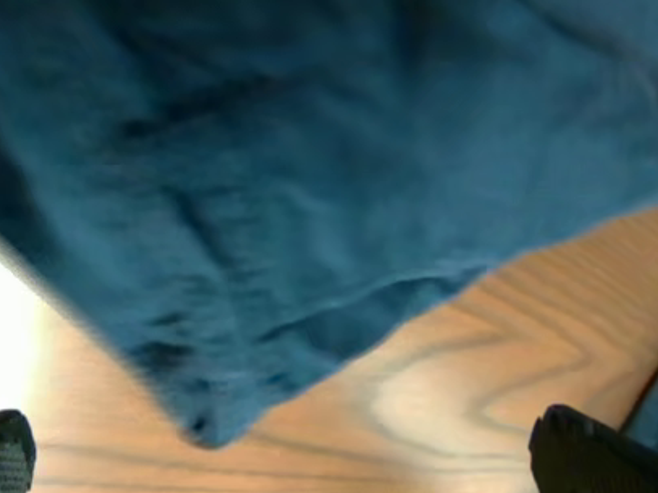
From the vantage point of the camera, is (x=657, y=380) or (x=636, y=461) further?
(x=657, y=380)

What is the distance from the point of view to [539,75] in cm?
19.4

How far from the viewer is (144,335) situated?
0.148 metres

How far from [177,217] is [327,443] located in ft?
0.448

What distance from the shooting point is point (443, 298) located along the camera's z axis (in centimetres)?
22.5

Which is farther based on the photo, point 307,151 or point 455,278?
point 455,278

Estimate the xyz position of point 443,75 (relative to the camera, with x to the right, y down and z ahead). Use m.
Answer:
(0.035, -0.054, 0.168)

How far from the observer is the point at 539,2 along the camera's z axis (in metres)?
0.178

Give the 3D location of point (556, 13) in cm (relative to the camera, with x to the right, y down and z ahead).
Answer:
(7.7, -7.9, 18.5)

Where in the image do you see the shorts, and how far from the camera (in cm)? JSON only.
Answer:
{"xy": [249, 233], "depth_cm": 15.2}

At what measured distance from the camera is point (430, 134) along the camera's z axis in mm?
177

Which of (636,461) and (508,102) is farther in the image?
(508,102)

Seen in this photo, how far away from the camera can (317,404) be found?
0.211 metres

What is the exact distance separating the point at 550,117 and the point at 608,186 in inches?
2.74

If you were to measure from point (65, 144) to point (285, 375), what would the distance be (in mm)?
112

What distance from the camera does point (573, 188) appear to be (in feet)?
0.790

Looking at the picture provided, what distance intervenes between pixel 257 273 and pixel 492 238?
110mm

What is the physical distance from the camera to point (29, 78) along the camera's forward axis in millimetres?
104
